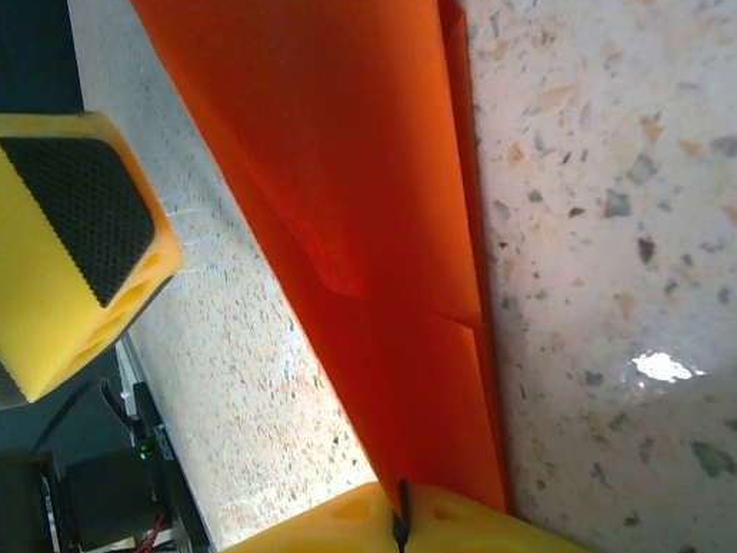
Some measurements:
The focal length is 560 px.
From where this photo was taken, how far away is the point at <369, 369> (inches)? 3.8 in
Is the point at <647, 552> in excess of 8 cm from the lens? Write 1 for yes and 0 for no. 0
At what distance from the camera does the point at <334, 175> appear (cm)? 9.5 cm
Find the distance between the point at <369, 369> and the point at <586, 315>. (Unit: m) 0.044 m
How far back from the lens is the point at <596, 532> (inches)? 2.6 in
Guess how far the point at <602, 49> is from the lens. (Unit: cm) 5.6 cm
